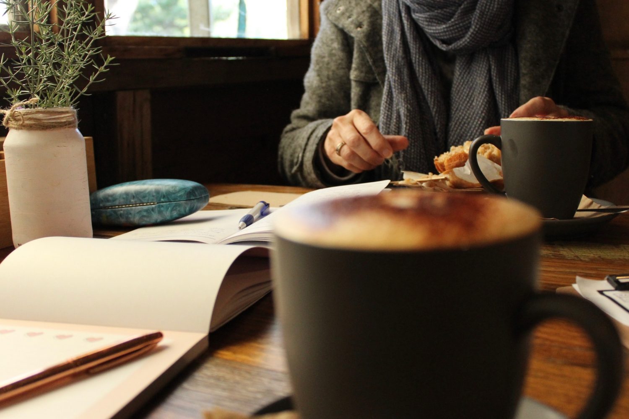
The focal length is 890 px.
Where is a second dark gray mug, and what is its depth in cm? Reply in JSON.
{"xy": [541, 161], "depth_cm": 83.6}
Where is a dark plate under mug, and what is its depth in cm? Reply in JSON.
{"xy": [576, 225], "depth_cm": 84.5}
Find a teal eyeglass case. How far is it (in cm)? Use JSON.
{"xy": [146, 202], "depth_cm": 95.8}
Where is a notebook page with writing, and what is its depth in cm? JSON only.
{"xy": [231, 218], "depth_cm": 97.0}
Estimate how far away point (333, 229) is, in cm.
48.4
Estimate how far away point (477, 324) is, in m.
0.484
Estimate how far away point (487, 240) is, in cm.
47.7
